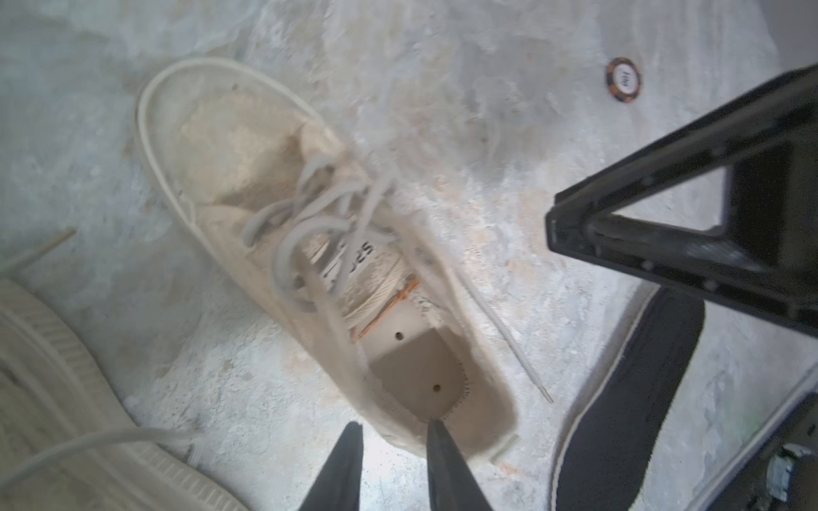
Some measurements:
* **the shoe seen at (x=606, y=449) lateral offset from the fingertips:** right 6.6 inches
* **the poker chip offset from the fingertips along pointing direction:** 9.6 inches
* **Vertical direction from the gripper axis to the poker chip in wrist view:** up
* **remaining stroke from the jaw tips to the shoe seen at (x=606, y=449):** 3.1 inches
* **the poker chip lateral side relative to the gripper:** right
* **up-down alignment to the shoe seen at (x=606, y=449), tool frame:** down 5.4 inches
